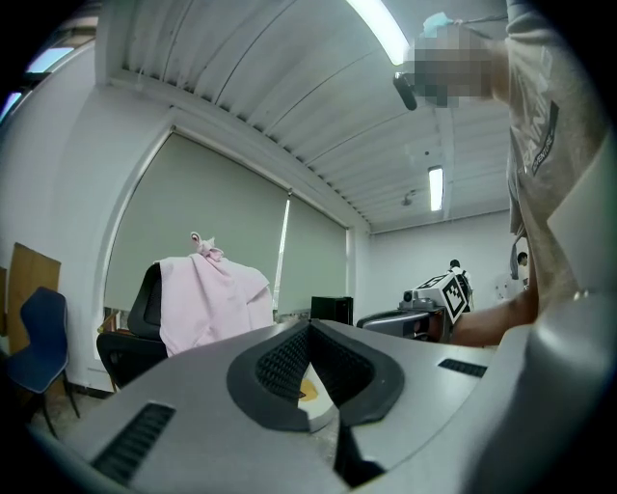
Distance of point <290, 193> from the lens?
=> Its depth is about 218.6 cm.
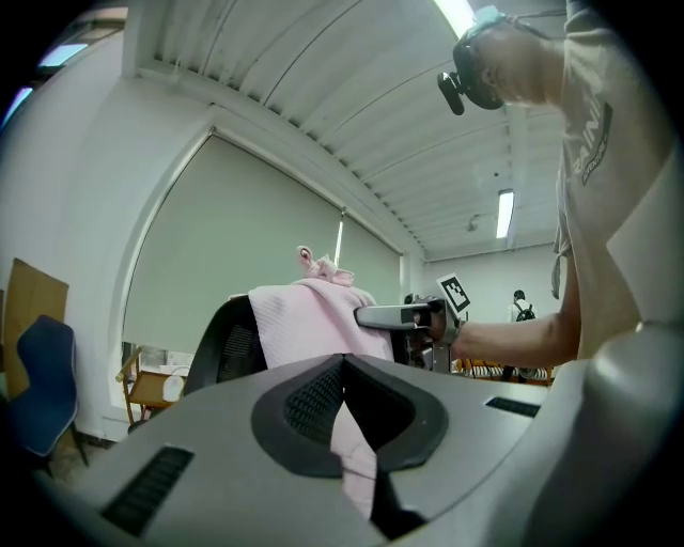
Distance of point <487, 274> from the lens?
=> Its depth is about 270.4 cm.
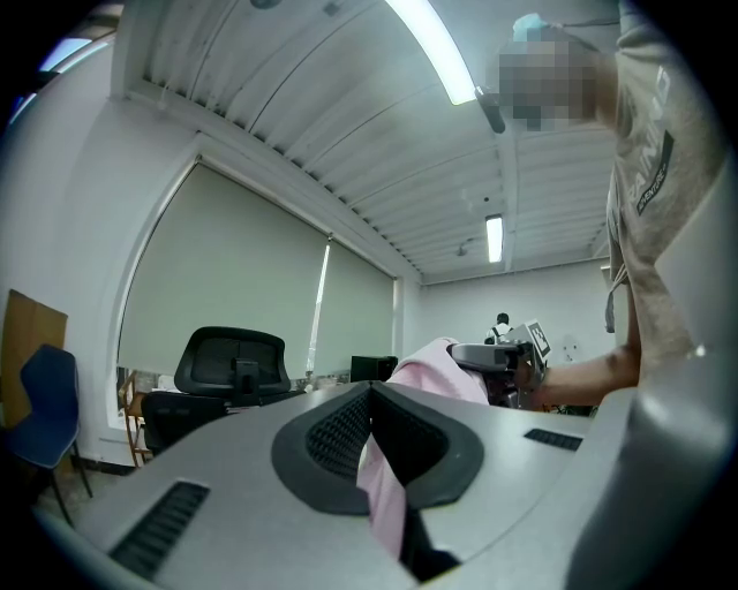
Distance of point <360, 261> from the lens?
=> Its depth is about 275.2 cm.
